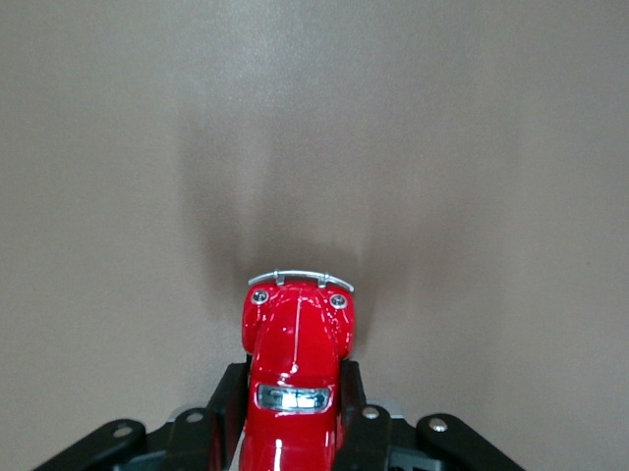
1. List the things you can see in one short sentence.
A red toy car and a black gripper are in view against a plain greyish surface.
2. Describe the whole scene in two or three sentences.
A shiny red toy car with rounded fenders and a silver bumper sits between the black jaws of a gripper at the bottom of the view. Behind it is a plain greyish-beige surface with soft, blurry shadows spreading out from the car. Nothing else is on the surface.
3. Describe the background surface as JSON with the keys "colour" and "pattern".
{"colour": "greyish beige", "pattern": "plain"}
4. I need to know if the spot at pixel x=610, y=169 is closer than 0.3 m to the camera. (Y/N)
Y.
